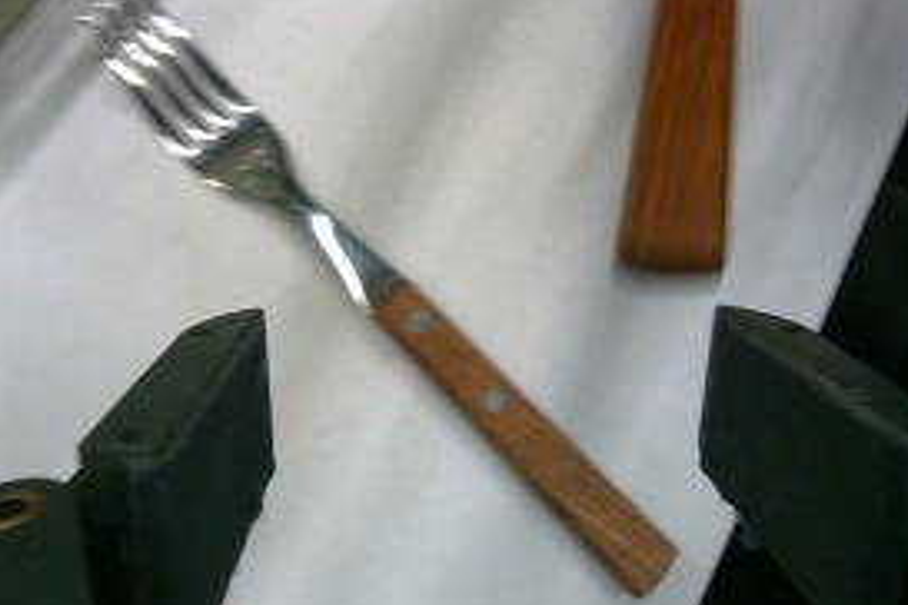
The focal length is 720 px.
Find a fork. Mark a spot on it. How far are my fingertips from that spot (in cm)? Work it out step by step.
Where the fingertips would meet: at (494, 354), depth ≈ 11.4 cm
Fork: at (217, 134), depth ≈ 19.6 cm
Ahead = object depth - fingertip depth = 19.6 - 11.4 = 8.2 cm
Right of the fingertips ≈ -6.8 cm
Down from the fingertips ≈ -5.4 cm
Total distance = √(ahead² + right² + down²) = √(8.2² + (-6.8)² + (-5.4)²) = 11.9 cm
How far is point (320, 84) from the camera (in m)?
0.206
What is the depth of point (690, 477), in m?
0.196
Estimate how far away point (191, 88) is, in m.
0.195
